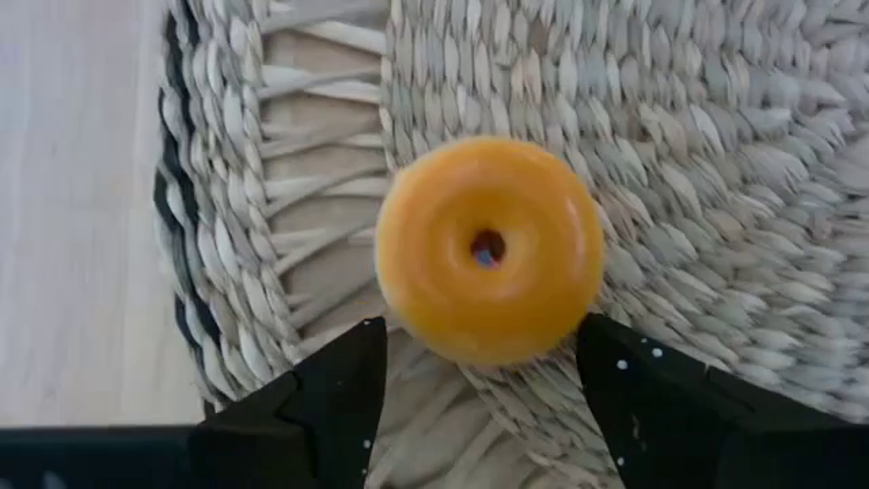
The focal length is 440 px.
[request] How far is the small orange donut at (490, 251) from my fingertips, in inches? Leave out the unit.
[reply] 1.0
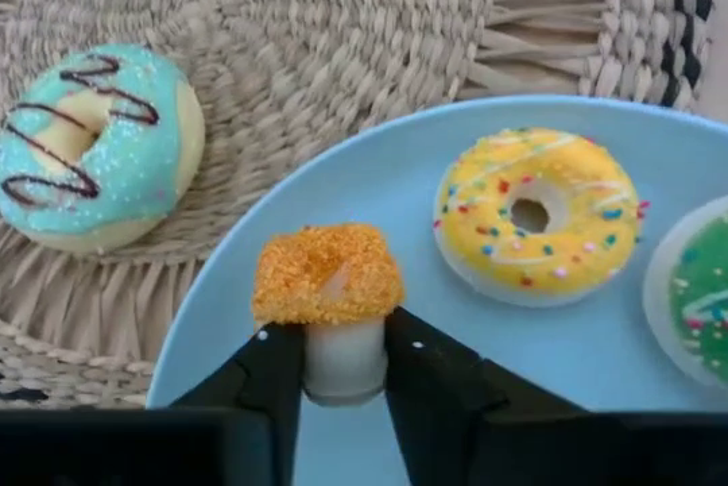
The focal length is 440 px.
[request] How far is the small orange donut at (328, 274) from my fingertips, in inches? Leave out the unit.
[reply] 0.7
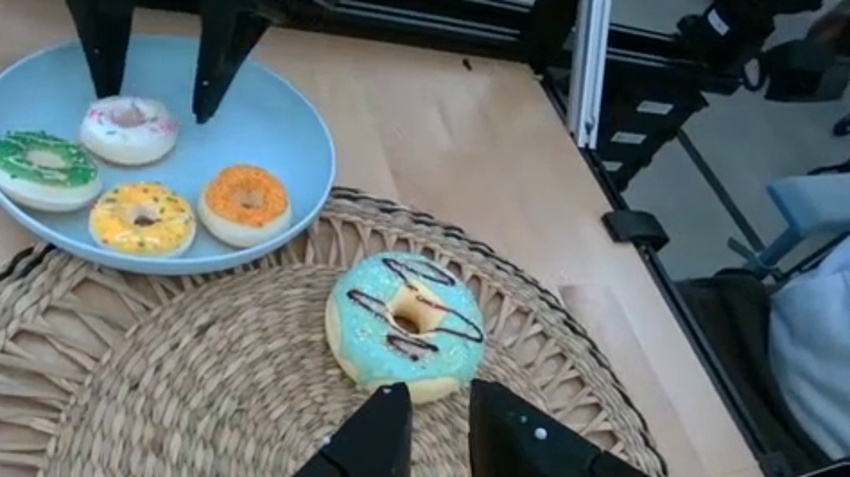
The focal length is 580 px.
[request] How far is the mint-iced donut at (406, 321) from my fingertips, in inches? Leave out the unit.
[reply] 7.6
